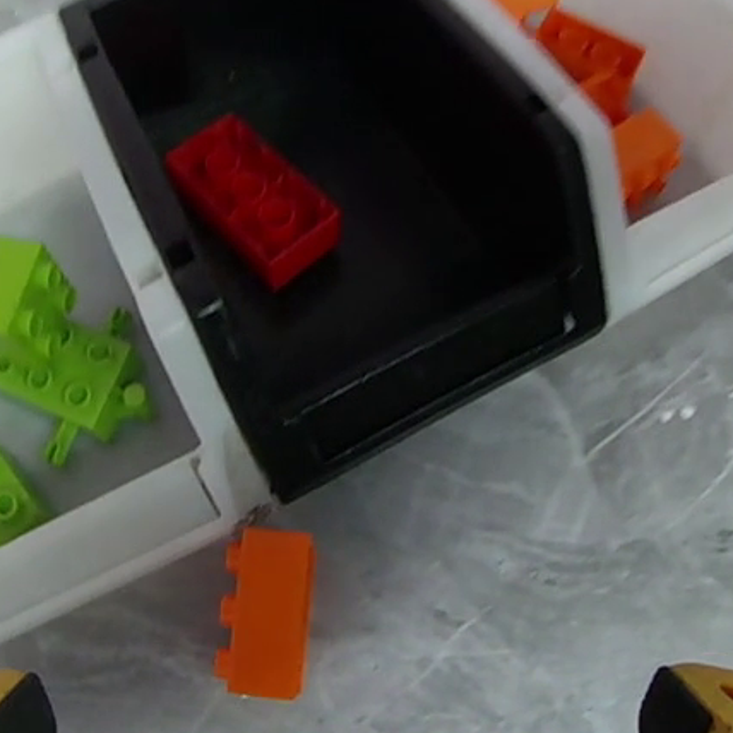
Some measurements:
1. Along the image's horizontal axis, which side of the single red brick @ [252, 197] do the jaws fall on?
right
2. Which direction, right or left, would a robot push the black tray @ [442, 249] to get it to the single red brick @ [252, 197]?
left
